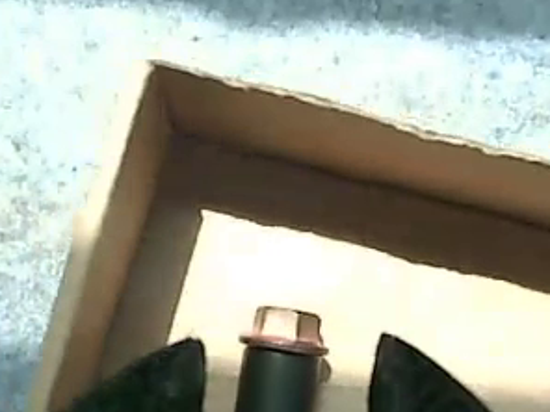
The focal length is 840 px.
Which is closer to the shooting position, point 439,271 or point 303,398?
point 303,398

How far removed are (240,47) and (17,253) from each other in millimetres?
76

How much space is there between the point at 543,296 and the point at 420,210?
37 millimetres

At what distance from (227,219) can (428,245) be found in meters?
0.051

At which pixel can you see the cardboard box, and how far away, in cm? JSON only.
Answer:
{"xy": [437, 199], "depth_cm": 21.0}

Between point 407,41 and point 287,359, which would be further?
point 407,41

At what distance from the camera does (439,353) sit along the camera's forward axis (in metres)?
0.206

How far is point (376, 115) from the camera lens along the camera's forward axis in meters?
0.163

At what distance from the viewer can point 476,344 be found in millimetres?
207

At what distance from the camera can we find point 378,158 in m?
0.187

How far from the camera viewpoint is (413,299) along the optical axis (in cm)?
20.8

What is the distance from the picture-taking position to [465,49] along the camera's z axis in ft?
0.723

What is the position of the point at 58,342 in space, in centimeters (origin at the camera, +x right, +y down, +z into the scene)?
(-3.8, 2.4, 14.8)

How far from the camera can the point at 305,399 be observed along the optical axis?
18.7 centimetres

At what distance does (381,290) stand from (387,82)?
5.4cm

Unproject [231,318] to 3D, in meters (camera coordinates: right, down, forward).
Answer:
(-0.011, 0.027, 0.203)

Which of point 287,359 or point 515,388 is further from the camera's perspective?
point 515,388

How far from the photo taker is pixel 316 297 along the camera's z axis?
20.5 cm
